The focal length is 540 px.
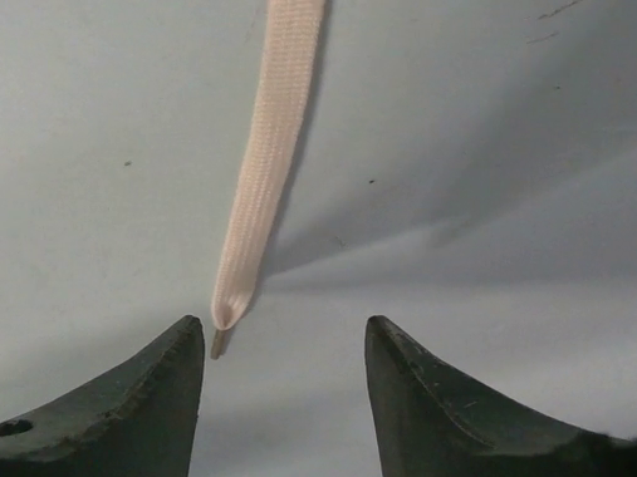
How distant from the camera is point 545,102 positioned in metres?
0.133

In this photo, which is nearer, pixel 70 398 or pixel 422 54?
pixel 70 398

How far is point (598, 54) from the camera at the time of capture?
12.7cm

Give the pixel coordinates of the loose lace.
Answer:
[274, 133]

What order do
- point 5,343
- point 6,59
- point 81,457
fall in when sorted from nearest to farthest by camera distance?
point 81,457 → point 6,59 → point 5,343

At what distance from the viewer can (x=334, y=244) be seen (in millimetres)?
155

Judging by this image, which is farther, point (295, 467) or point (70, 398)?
point (295, 467)

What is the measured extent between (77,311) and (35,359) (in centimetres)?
3.0

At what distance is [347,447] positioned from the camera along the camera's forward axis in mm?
217

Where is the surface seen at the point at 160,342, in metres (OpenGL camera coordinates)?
(-0.036, -0.023, -0.119)

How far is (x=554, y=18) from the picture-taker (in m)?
0.122

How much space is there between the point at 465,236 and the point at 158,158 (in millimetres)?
87

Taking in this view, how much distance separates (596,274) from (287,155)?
0.335 feet

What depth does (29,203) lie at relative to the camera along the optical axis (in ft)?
0.458

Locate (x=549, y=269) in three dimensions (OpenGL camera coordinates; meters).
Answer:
(0.069, -0.009, -0.166)

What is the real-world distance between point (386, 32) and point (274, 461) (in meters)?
0.173

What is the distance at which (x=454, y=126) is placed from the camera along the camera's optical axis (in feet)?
0.444

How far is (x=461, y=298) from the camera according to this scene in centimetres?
17.1
